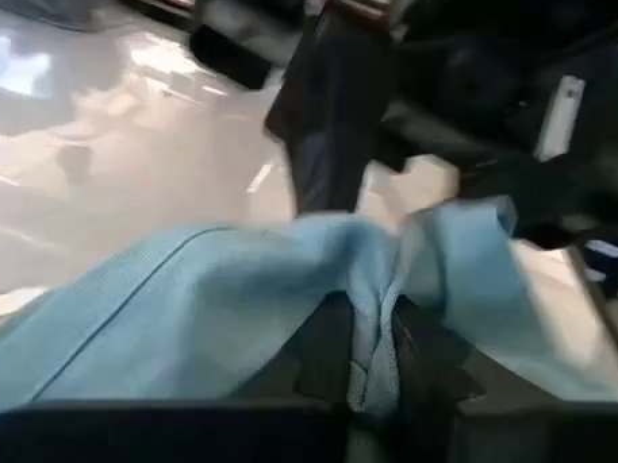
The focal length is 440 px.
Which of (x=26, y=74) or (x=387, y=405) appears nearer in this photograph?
(x=387, y=405)

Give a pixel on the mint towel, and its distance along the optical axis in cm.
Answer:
(368,284), 10.1 cm

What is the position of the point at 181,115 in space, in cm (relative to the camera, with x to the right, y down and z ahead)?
(-10.8, -9.9, 37.9)

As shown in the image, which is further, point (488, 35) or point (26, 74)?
point (26, 74)

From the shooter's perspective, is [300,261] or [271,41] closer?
[300,261]

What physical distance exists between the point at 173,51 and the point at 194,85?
0.09m

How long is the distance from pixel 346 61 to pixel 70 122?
261 mm

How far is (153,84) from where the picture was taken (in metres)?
0.42

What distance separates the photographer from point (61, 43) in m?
0.42

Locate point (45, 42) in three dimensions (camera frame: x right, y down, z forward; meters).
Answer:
(-0.245, -0.176, 0.417)

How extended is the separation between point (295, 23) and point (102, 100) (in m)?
0.28

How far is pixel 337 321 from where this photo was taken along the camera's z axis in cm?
8.6

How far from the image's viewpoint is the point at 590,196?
5.79 inches

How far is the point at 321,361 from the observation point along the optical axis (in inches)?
2.72

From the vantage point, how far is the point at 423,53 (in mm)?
139

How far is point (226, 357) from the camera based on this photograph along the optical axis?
9.6 cm

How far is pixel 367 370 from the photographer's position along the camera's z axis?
0.09m

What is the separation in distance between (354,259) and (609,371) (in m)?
0.26
